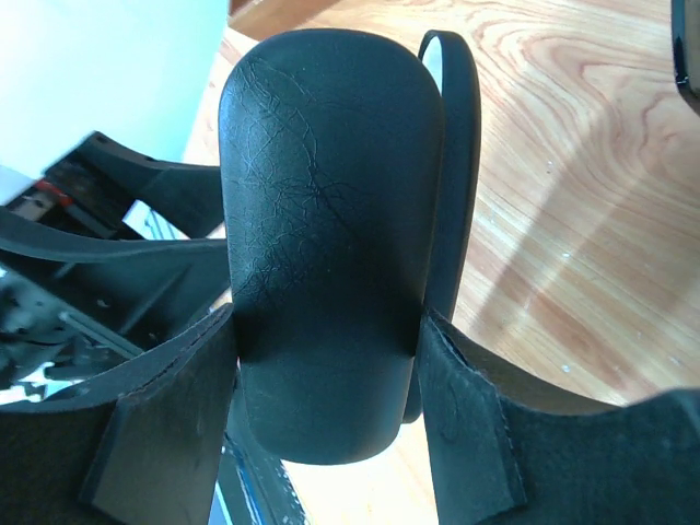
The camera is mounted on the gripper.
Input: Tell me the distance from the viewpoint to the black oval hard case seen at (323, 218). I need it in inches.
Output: 4.4in from the camera.
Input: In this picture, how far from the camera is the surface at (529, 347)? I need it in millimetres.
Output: About 223mm from the camera.
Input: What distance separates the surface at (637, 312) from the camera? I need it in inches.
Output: Maybe 7.4in.
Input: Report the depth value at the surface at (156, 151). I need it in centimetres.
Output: I'd say 65.7cm.
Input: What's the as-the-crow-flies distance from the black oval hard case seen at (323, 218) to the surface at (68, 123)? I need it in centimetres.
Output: That's roughly 62.1cm.
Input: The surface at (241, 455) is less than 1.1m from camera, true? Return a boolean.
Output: true
